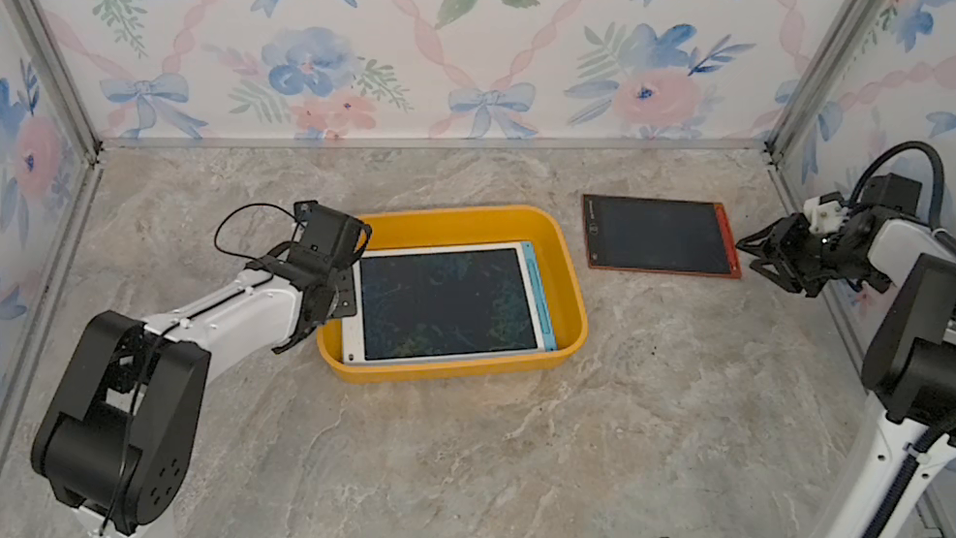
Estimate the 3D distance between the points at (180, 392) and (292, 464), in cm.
43.6
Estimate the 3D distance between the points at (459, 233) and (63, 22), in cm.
67.3
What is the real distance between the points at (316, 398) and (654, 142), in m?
0.741
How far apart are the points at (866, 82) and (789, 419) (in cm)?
50.5
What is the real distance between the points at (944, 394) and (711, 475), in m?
0.345
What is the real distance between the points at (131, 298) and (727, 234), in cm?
89.8
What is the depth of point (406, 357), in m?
0.953
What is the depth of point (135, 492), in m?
0.480
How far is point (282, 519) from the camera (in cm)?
84.9
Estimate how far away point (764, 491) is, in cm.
87.2
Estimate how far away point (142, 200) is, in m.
1.157
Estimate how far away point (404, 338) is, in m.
0.971
